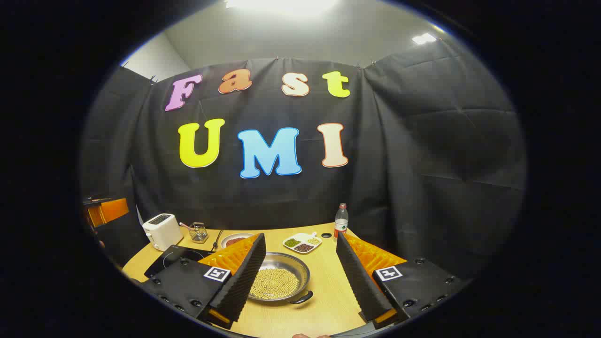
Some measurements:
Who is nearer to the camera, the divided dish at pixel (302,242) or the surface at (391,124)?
the divided dish at pixel (302,242)
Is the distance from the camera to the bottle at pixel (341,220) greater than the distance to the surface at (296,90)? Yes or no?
no
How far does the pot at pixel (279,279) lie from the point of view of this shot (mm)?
around 390mm
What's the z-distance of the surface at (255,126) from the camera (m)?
around 0.808m
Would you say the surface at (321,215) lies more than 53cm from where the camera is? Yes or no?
yes
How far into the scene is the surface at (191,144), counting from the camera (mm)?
around 717mm
